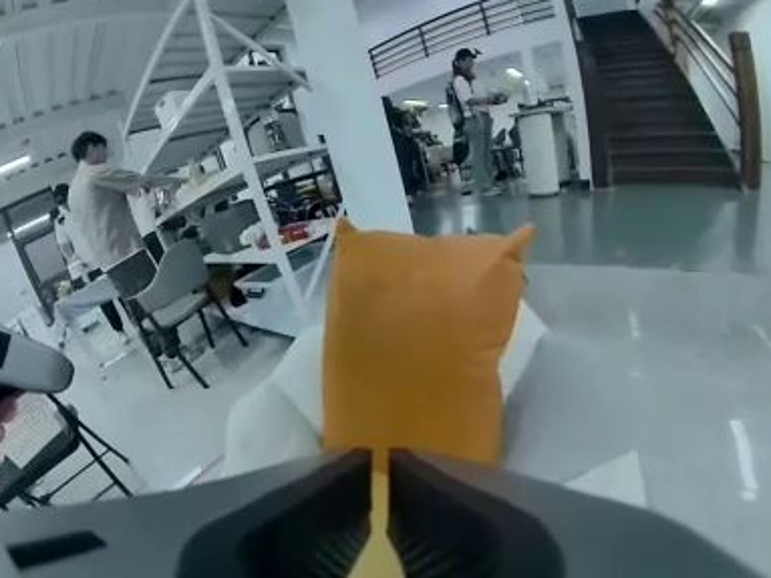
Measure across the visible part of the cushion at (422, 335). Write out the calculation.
True size ≈ 31.4 cm
Edges: (327, 326), (505, 344)
Size in the image = √((505 − 327)² + (344 − 326)²) = 179 px
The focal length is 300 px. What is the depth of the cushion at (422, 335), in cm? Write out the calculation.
Depth = focal length × true size ÷ size in the image = 300 × 31.4 ÷ 179 = 52.6 cm
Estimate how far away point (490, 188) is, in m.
3.248
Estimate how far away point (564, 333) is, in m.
1.229
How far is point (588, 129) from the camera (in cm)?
215.6
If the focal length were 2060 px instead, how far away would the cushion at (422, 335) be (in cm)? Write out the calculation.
Depth = focal length × true size ÷ size in the image = 2060 × 31.4 ÷ 179 = 361.4 cm
